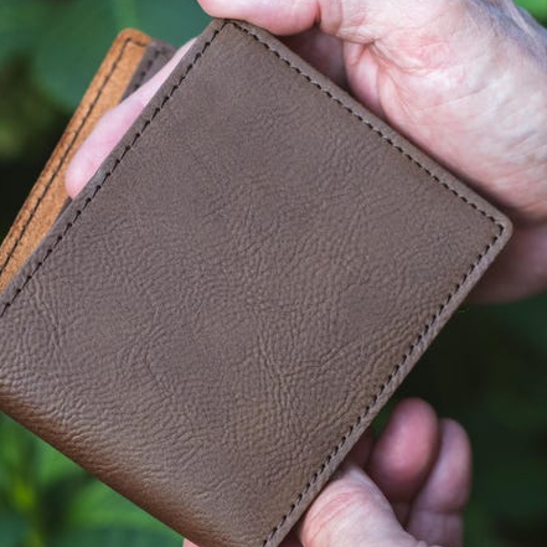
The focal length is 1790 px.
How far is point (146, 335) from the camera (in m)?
0.434
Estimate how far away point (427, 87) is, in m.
0.463
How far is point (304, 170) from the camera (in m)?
0.439
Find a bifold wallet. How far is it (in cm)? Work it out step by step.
Pixel: (225, 288)
Edges: (71, 457), (378, 119)
Size in the image = sqrt((378 - 71)**2 + (457 - 119)**2) = 457 px
True size ~ 11.2 cm
Distance = focal length * true size / size in the image = 1790 * 11.2 / 457 = 43.9 cm
